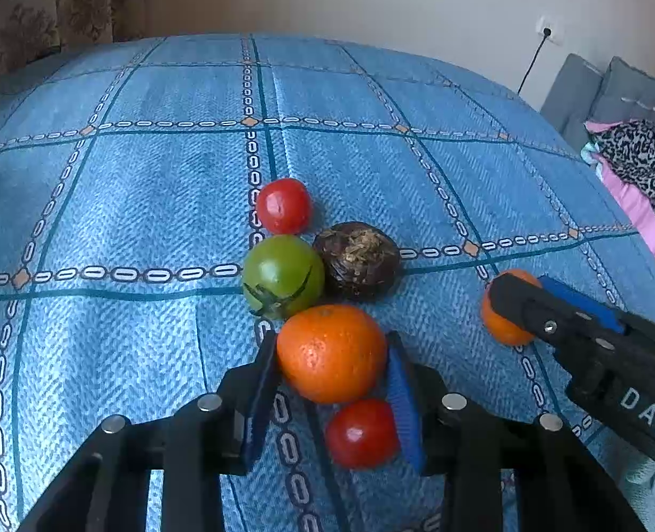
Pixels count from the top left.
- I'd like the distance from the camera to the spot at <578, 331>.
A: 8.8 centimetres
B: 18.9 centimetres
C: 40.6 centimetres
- A
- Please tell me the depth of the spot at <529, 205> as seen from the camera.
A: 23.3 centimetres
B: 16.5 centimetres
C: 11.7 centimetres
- A
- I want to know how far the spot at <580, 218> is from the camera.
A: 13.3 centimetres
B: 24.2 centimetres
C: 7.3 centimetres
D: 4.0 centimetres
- B
